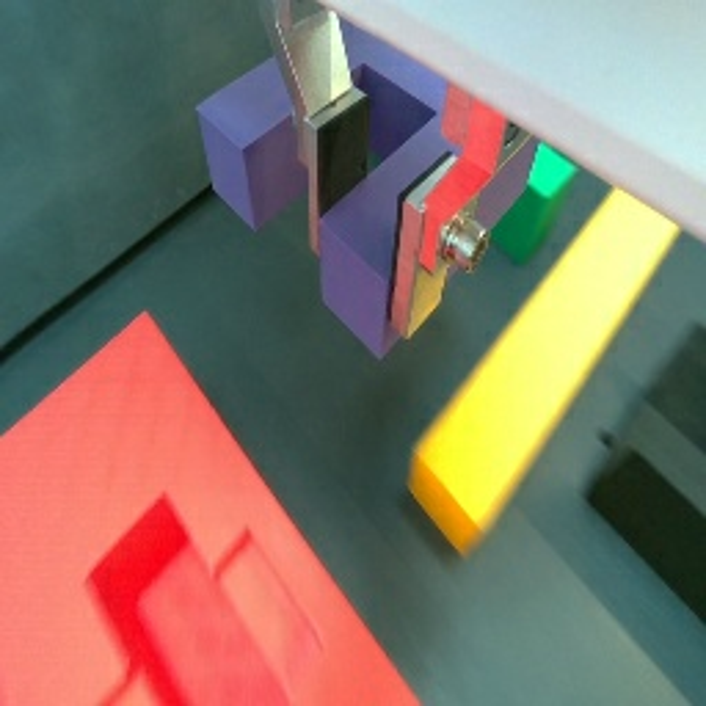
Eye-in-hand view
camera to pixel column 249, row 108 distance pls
Approximately 18.5 centimeters
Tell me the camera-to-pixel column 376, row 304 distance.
Approximately 15.0 centimeters
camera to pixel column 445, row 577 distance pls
Approximately 20.7 centimeters
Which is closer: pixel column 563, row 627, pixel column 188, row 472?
Pixel column 188, row 472
